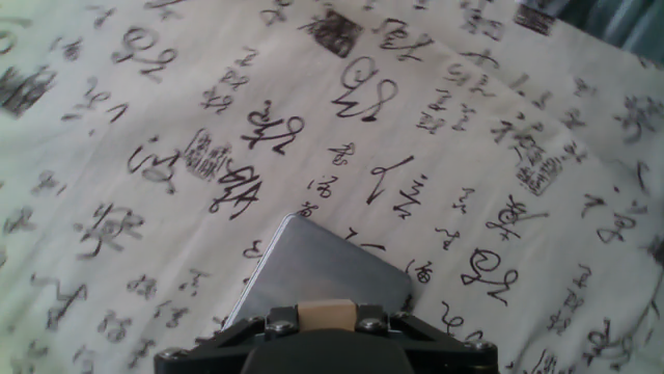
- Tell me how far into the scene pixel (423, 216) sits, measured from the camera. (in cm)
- About 35.1 cm.
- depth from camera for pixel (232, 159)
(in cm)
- I'd estimate 34.2 cm.
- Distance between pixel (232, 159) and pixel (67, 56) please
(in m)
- Straight line: 0.137 m.
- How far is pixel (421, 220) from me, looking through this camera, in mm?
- 351 mm or so.
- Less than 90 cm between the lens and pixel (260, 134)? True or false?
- True
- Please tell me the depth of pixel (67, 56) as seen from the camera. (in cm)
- About 33.6 cm from the camera.
